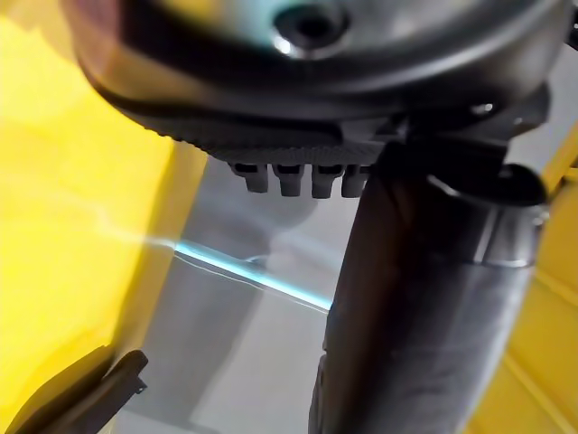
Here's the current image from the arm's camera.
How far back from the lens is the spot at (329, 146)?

About 6.2 cm.

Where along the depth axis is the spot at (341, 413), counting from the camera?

About 6.6 cm.

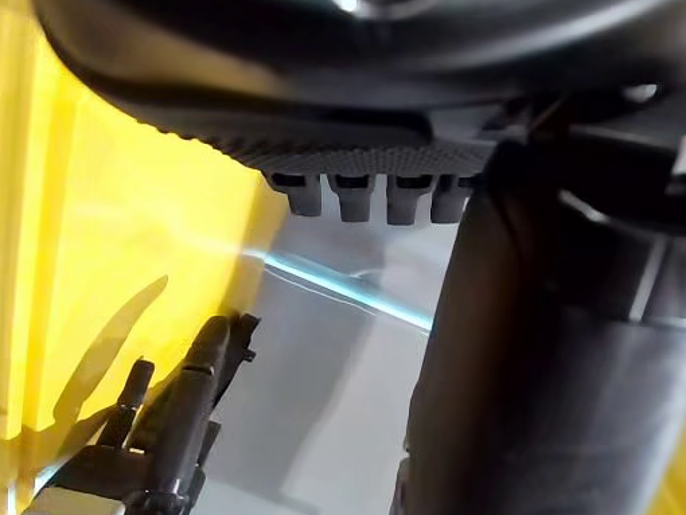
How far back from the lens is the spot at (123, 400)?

About 27.9 cm.

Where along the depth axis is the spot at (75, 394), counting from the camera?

About 21.5 cm.

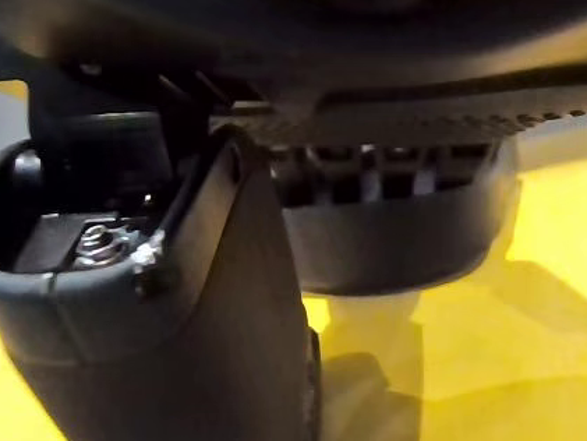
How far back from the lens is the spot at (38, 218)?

About 5.9 cm.

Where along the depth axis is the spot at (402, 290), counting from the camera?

About 12.7 cm.

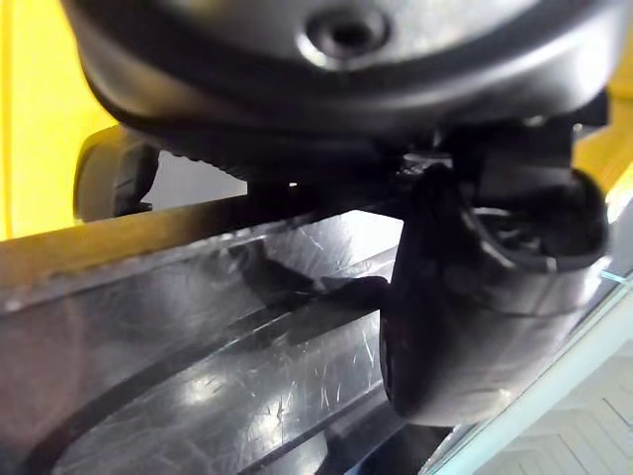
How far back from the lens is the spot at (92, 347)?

About 8.5 cm.

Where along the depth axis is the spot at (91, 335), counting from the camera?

About 8.3 cm.

